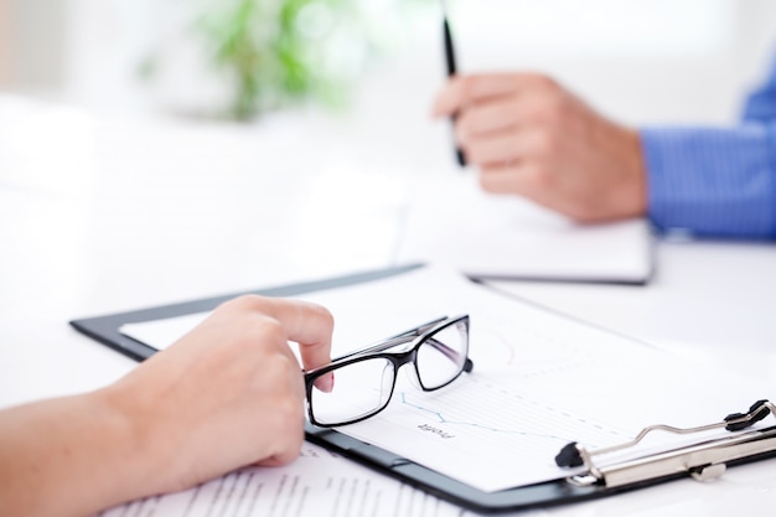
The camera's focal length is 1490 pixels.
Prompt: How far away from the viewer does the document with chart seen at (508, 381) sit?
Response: around 88.8 centimetres

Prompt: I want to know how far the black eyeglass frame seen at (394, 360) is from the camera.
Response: around 84.2 centimetres

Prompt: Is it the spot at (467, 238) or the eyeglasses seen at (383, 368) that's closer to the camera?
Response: the eyeglasses seen at (383, 368)

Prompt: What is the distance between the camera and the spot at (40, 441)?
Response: around 73.3 centimetres

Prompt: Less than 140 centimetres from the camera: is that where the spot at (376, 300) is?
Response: yes

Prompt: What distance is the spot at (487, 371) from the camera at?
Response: around 90.3 centimetres

